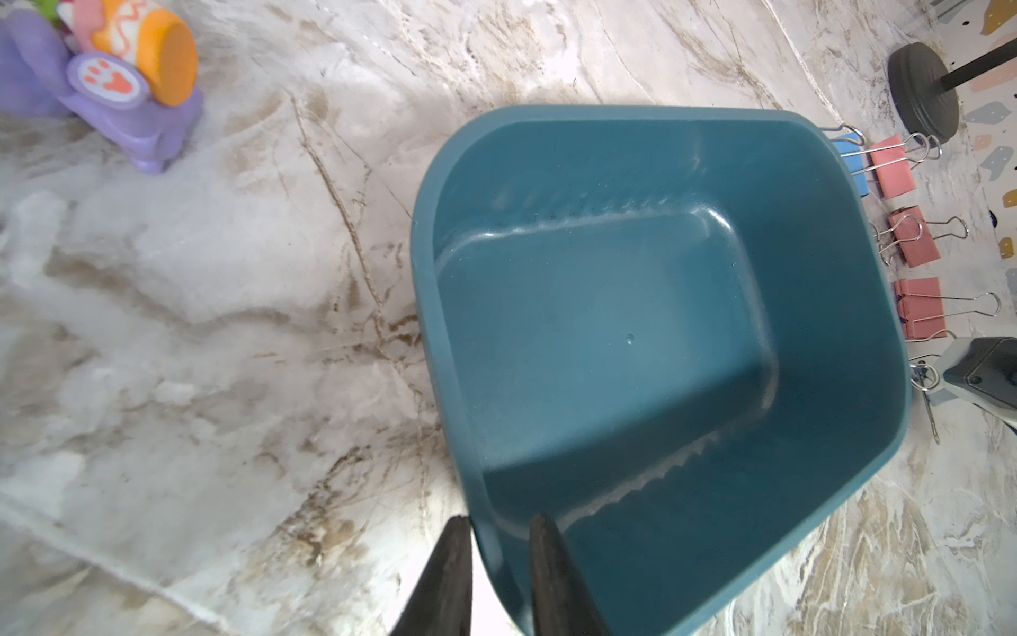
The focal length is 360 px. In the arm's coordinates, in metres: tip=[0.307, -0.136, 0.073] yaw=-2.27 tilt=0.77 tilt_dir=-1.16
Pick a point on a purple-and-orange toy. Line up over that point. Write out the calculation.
Purple-and-orange toy: at (109, 81)
Going straight down, the gripper lands at: (445, 485)
Offset right in the image ≈ -0.106 m
Offset up in the image ≈ 0.112 m
Image right, in the arm's axes = (cos(yaw), sin(yaw)) = (cos(-2.27), sin(-2.27)) = (-0.644, -0.765)
Image up, in the arm's axes = (-sin(yaw), cos(yaw)) = (0.765, -0.644)
Move = offset right · image right + offset up · image up = -0.106 · (-0.644, -0.765) + 0.112 · (0.765, -0.644) = (0.154, 0.009) m
Target = tip + move = (0.307, -0.136) + (0.154, 0.009) = (0.461, -0.127) m
Length of the move = √(0.154² + 0.009²) = 0.154 m
Lined up before moving (within 0.02 m)? 0.154 ≥ 0.02, so no
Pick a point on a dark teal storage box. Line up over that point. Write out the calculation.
Dark teal storage box: at (605, 330)
Going straight down, the gripper lands at: (445, 485)
Offset right in the image ≈ 0.083 m
Offset up in the image ≈ 0.067 m
Image right, in the arm's axes = (cos(yaw), sin(yaw)) = (cos(-2.27), sin(-2.27)) = (-0.644, -0.765)
Image up, in the arm's axes = (-sin(yaw), cos(yaw)) = (0.765, -0.644)
Move = offset right · image right + offset up · image up = 0.083 · (-0.644, -0.765) + 0.067 · (0.765, -0.644) = (-0.002, -0.107) m
Target = tip + move = (0.307, -0.136) + (-0.002, -0.107) = (0.305, -0.243) m
Length of the move = √((-0.002)² + (-0.107)²) = 0.107 m
Lined up before moving (within 0.02 m)? 0.107 ≥ 0.02, so no
